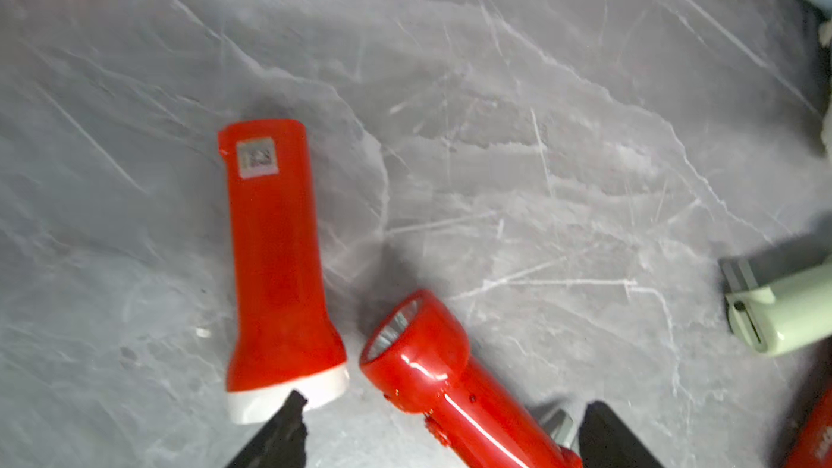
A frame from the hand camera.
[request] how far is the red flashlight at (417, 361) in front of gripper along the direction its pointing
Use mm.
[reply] 58 mm.
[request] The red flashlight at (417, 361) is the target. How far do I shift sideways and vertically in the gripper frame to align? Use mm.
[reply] 15 mm left / 45 mm down.
